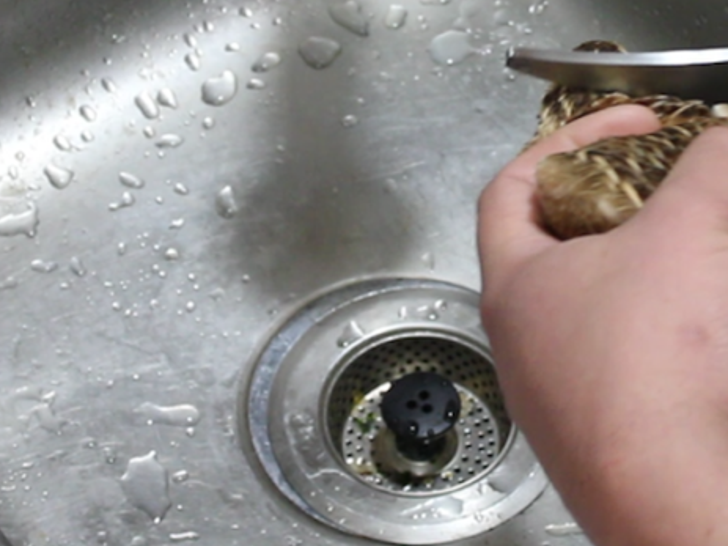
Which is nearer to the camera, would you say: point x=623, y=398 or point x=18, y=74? Point x=623, y=398
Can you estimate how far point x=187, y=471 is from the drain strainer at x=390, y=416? Approximately 7.7 centimeters
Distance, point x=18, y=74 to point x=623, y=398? Approximately 38.2 centimeters
